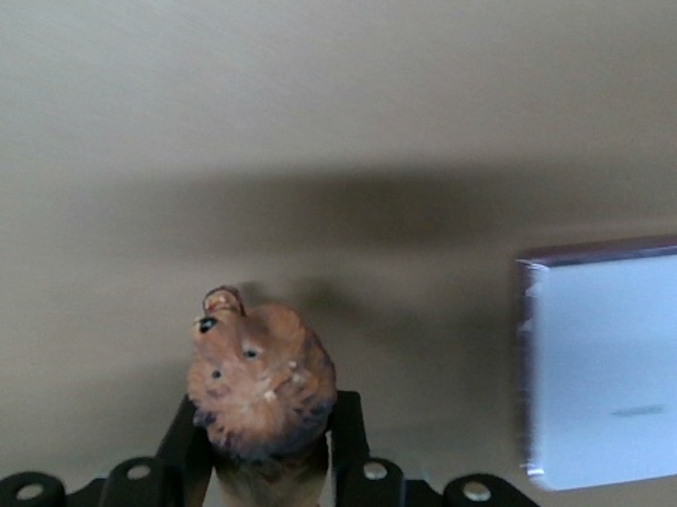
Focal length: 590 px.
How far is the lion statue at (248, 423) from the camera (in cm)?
14.1
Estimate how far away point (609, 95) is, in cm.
19.9
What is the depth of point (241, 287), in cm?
20.7
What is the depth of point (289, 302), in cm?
20.8
